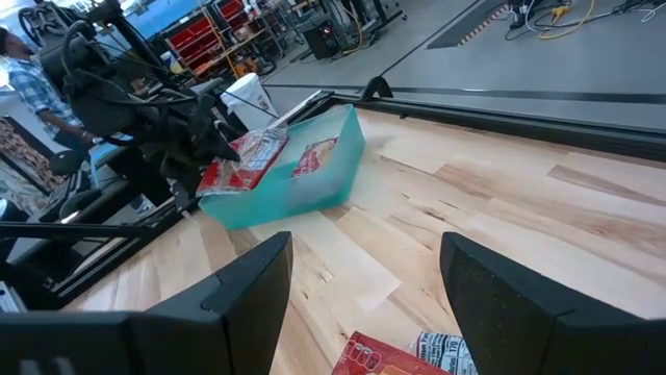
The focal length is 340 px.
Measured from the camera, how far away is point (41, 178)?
13.608ft

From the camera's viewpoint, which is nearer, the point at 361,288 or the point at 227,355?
the point at 227,355

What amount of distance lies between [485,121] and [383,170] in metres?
0.150

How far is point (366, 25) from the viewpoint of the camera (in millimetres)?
4934

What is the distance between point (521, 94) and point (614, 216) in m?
2.235

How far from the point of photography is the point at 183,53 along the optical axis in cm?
480.1

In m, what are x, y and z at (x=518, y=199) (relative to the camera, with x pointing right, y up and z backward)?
(0.180, -0.009, -0.336)

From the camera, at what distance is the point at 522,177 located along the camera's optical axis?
35.4 cm

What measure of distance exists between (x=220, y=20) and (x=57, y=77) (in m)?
5.244

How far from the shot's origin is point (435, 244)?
0.342 m

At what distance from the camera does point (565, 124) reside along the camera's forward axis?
365 mm

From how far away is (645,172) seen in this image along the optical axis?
0.961 ft

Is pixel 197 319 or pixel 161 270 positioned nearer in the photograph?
pixel 197 319

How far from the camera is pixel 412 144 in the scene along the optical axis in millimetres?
509

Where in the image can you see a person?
(30, 77)

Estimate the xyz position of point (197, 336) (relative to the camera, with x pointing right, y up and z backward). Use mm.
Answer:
(-20, -21, -47)

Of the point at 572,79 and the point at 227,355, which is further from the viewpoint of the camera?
the point at 572,79

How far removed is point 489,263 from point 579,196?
0.951ft
